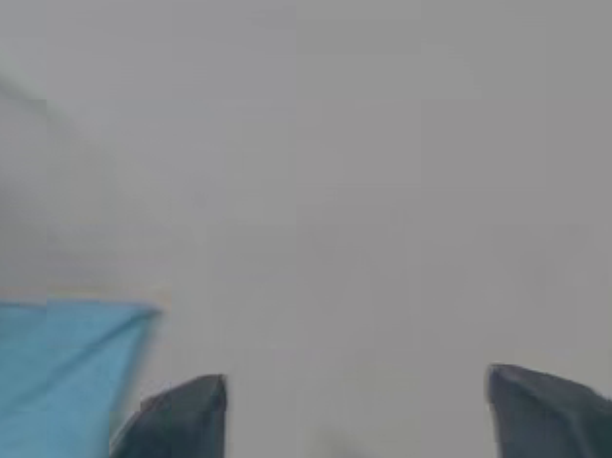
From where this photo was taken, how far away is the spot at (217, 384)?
3.5 inches
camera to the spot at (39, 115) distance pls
9.9 inches
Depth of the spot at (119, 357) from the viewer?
6.7 inches
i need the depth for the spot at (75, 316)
7.1 inches
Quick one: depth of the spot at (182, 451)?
2.8 inches
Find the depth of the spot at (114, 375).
6.6 inches
